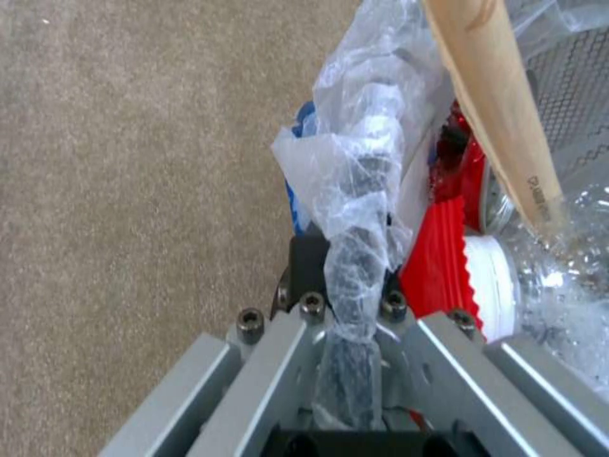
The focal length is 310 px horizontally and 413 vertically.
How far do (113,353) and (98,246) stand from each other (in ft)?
0.31

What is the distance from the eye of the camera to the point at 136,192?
0.38 m

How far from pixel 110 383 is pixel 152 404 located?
1.060 feet

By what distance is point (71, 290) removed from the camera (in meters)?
0.33

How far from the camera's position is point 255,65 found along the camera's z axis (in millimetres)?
482

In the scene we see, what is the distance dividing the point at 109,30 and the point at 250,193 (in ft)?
0.86

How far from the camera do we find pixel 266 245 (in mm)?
410

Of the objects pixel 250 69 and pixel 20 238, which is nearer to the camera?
pixel 20 238

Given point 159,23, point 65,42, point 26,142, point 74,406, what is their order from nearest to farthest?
point 74,406
point 26,142
point 65,42
point 159,23

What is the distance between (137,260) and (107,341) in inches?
2.83

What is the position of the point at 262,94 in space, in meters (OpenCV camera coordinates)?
(-0.063, -0.155, 0.471)

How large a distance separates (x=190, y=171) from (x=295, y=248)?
1.085 feet

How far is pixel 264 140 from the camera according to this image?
45.1cm

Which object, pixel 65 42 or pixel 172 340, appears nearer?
pixel 172 340

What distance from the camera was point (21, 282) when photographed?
0.32 meters

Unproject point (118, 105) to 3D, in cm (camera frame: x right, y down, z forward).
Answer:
(-24.4, -12.4, 40.4)

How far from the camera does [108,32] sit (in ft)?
1.40

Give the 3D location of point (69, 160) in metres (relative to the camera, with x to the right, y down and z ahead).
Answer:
(-0.282, -0.064, 0.368)

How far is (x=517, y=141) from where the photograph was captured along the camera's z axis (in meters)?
0.10

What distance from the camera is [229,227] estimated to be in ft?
1.32

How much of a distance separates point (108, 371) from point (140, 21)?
14.31 inches

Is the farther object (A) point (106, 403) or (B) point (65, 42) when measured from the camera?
(B) point (65, 42)

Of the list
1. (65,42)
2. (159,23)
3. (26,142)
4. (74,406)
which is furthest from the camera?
(159,23)
